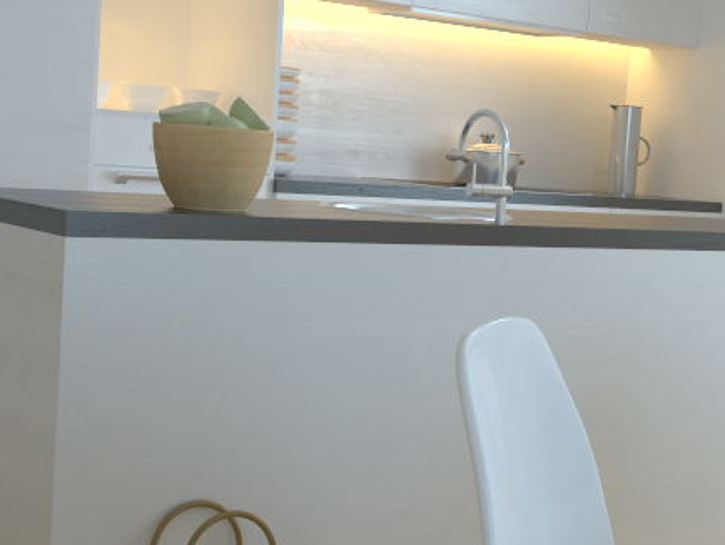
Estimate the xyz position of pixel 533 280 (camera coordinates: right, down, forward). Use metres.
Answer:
(0.33, 0.01, 2.80)

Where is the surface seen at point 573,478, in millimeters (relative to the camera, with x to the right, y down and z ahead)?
(253, 247, 1751)

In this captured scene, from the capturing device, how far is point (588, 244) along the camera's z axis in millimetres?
2869

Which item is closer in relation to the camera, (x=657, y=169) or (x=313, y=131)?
(x=313, y=131)

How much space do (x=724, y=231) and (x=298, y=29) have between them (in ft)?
7.99

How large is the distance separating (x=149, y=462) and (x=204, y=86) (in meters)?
2.66

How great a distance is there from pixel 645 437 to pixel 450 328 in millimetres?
582

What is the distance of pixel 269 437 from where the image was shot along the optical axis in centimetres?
251

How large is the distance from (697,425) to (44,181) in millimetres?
1978

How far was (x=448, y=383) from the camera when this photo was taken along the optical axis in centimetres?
271

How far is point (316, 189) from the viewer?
15.2ft

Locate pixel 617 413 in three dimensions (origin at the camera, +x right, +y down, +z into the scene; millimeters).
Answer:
(517, 287, 2965)

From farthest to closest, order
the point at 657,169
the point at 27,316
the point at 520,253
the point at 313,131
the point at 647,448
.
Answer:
the point at 657,169 > the point at 313,131 > the point at 647,448 > the point at 520,253 > the point at 27,316

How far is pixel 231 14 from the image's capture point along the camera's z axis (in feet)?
15.6

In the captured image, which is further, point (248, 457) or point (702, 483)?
point (702, 483)

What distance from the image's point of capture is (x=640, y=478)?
9.92 ft

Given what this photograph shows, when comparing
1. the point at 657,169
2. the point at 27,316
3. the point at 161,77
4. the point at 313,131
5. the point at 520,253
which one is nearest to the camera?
the point at 27,316

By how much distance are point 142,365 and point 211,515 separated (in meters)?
0.29

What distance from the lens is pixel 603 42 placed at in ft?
19.7

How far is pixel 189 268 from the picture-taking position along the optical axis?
2.39 meters

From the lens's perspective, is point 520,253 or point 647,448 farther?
point 647,448

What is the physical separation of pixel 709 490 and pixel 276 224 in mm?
1246

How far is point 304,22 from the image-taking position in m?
5.23
